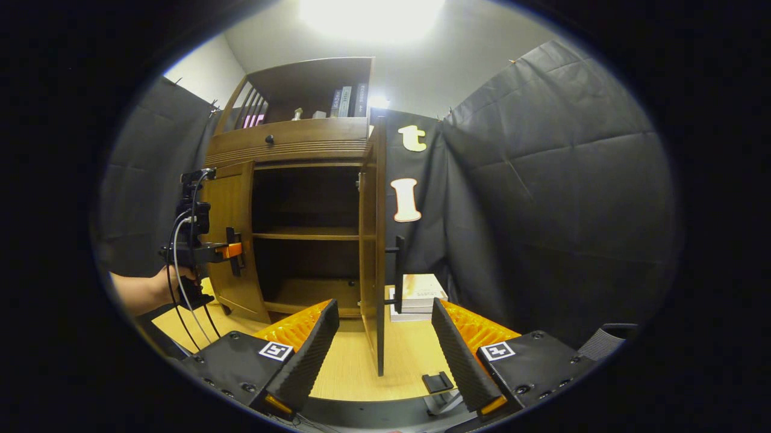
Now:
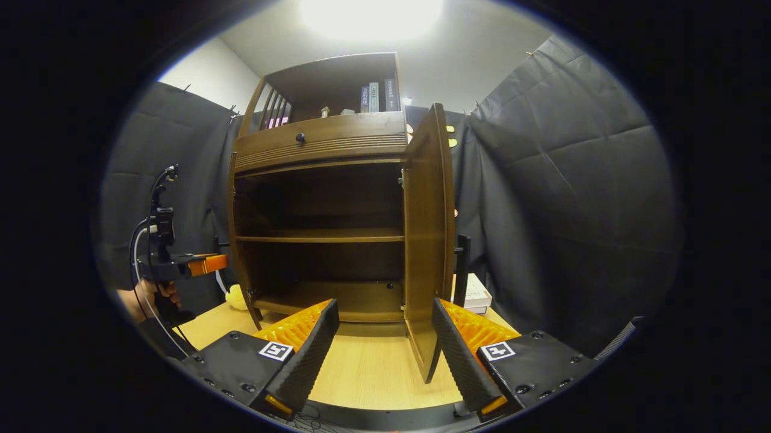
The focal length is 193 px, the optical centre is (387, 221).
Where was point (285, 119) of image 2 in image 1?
[261, 116]
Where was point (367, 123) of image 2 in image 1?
[333, 128]
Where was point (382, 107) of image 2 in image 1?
[351, 111]
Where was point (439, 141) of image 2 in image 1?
[380, 151]
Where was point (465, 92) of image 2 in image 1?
[441, 98]
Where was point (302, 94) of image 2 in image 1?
[280, 94]
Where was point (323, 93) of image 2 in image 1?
[300, 93]
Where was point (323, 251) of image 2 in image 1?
[287, 249]
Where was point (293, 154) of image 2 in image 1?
[262, 154]
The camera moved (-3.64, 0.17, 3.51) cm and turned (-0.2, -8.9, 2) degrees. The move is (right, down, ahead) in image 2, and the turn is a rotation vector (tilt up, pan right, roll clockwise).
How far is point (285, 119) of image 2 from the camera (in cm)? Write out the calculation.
In image 1: (261, 116)
Lens distortion: too large to triangulate
Estimated depth ≈ 79.9 cm
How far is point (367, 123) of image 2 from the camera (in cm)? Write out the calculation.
In image 1: (333, 128)
Lens distortion: too large to triangulate
Estimated depth ≈ 46.1 cm
